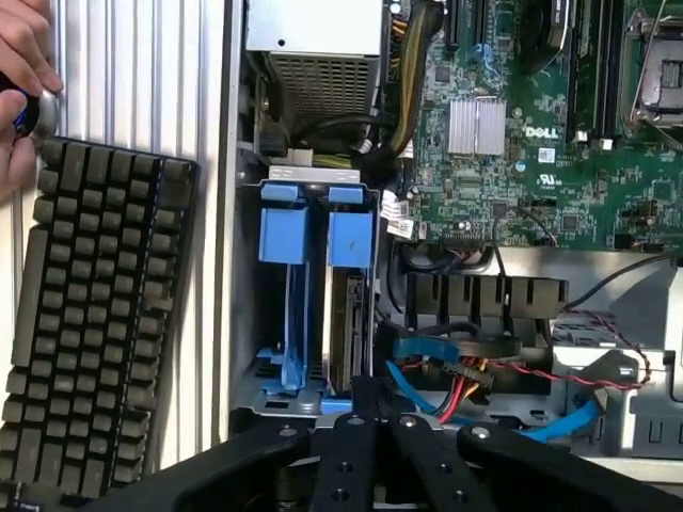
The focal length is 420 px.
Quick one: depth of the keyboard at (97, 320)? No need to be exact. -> The estimated depth of the keyboard at (97, 320) from the camera is 34 centimeters.
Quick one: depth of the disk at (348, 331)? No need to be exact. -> The estimated depth of the disk at (348, 331) from the camera is 21 centimeters.
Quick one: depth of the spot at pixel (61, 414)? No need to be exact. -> The estimated depth of the spot at pixel (61, 414) from the camera is 34 centimeters.
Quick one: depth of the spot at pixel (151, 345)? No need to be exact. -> The estimated depth of the spot at pixel (151, 345) from the camera is 33 centimeters.
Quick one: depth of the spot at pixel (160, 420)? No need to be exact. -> The estimated depth of the spot at pixel (160, 420) from the camera is 37 centimeters.
